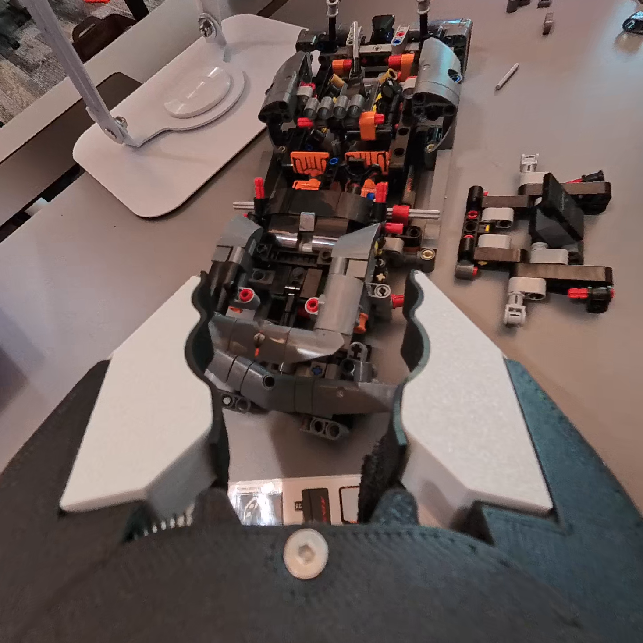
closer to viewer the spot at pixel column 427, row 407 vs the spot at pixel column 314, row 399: the spot at pixel column 427, row 407
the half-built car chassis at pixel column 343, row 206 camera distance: 0.168 meters
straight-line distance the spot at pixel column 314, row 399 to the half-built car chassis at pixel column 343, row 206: 0.091 meters
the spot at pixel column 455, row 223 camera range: 0.201 meters
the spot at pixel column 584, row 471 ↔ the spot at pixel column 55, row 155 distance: 0.437 meters
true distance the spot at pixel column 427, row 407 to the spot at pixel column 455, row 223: 0.154 meters
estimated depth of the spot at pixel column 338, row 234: 0.165 meters
